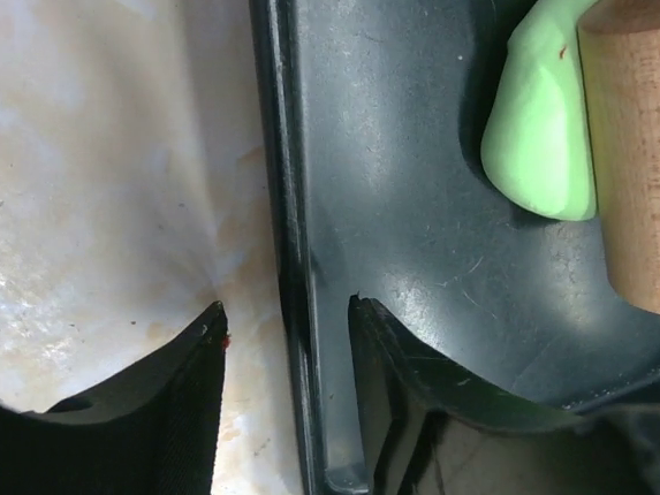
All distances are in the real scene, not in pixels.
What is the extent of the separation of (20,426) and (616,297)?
0.774ft

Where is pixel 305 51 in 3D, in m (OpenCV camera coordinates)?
(-0.006, -0.051, 0.128)

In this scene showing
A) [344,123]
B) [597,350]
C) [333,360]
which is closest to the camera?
[344,123]

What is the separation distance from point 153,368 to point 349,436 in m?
0.124

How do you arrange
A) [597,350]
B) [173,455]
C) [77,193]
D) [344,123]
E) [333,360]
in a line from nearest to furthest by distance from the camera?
1. [173,455]
2. [77,193]
3. [344,123]
4. [333,360]
5. [597,350]

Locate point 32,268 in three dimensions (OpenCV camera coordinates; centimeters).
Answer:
(-7.7, 0.6, 12.4)

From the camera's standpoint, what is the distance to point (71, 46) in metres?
0.107

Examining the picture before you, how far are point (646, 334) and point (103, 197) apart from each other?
0.245 metres

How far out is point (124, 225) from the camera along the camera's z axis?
12.8 cm

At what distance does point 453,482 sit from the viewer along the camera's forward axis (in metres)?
0.066

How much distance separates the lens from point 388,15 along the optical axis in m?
0.132

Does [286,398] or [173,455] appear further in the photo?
[286,398]

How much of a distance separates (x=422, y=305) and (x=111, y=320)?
10.5 centimetres

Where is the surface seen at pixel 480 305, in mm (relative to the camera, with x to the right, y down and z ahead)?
(57, 22, 193)

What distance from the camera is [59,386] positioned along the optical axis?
140 mm

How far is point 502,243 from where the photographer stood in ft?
0.604

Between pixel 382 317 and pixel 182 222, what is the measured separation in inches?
2.36

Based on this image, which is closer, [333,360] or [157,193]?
[157,193]

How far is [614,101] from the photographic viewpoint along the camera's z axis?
0.134m

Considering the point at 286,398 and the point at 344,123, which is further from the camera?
the point at 286,398

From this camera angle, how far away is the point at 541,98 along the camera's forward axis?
0.142 metres

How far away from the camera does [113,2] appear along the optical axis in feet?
0.349
